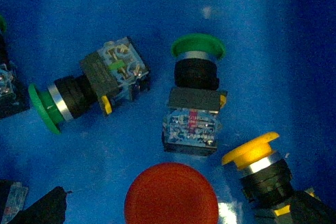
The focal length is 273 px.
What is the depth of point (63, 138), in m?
0.199
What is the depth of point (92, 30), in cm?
22.7
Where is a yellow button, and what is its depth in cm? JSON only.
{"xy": [252, 153], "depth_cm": 16.1}
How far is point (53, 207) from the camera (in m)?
0.086
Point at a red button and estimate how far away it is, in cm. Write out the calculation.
Pixel: (170, 210)
Endpoints: (124, 211), (218, 211)
Span in pixels = 218 - 124 = 94 px
Actual span ≈ 3.8 cm
Distance from the camera = focal length · actual span / span in pixels = 273 · 3.8 / 94 = 11.0 cm
